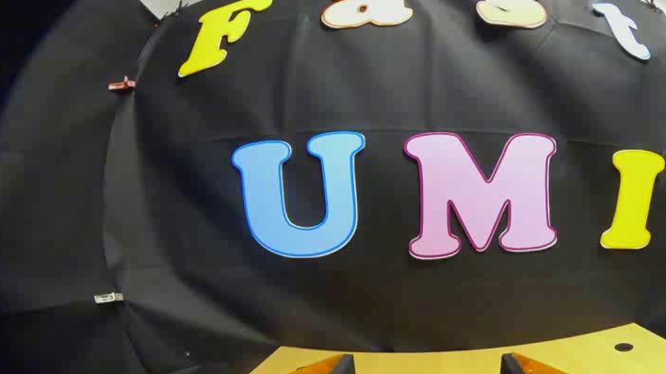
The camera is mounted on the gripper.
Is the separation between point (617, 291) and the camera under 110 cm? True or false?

true

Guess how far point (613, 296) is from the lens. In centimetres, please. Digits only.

48.7

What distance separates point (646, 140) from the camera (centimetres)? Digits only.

46.8

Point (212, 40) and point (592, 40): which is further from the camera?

point (212, 40)

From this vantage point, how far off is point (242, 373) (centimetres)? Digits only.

68.3

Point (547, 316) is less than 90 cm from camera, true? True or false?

true

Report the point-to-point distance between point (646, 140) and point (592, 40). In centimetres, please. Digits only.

37.2

